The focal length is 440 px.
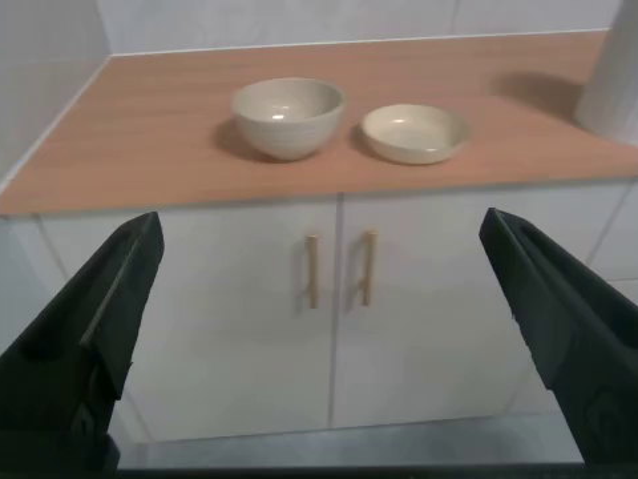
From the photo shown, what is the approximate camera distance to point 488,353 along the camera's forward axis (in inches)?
32.47

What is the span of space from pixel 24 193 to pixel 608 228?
30.98 inches

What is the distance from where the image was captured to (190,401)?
0.829 metres

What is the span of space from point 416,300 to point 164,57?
715 millimetres

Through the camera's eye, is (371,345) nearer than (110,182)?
No

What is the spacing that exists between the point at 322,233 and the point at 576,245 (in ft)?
1.272

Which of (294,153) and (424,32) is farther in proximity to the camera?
(424,32)

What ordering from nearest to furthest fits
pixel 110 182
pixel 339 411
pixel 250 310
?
pixel 110 182
pixel 250 310
pixel 339 411

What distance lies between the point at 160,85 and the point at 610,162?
71.8 centimetres

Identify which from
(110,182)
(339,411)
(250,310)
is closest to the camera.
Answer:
(110,182)

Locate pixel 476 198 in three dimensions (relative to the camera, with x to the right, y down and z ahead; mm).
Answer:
(207, -53, 585)

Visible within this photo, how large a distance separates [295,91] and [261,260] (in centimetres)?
24.1

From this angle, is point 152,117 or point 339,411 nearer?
point 152,117

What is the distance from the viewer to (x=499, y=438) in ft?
3.412

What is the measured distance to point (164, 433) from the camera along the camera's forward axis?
2.951 ft

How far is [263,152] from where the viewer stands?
1.794 feet

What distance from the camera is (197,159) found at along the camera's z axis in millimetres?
554

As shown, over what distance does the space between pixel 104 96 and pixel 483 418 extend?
3.563 ft

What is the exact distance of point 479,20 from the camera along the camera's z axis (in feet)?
3.242

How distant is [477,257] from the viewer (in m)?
0.654

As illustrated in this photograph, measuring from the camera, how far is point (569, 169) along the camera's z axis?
55.8 cm

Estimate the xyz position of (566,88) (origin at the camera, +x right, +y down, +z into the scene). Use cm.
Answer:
(43.5, -26.6, 78.8)

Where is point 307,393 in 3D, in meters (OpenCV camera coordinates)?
(-0.024, 0.307, 0.860)
